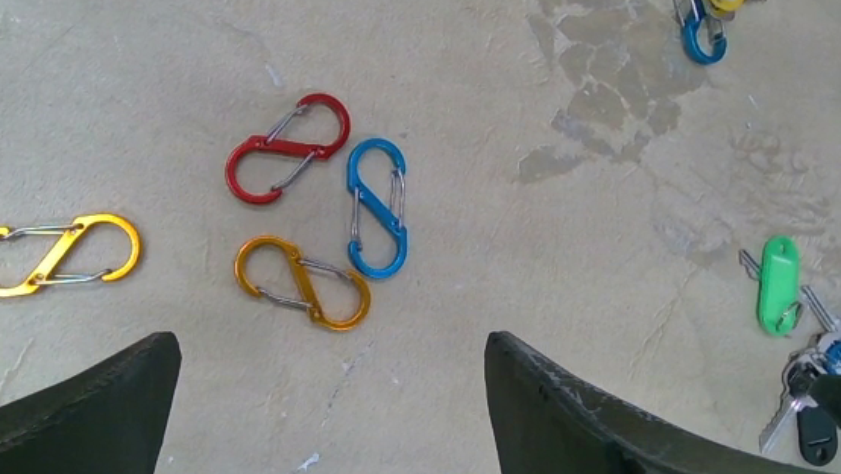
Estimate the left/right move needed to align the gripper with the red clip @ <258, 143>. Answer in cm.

3 to the left

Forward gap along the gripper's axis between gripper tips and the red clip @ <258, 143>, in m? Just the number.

0.08

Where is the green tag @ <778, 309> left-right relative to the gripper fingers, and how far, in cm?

21 to the right

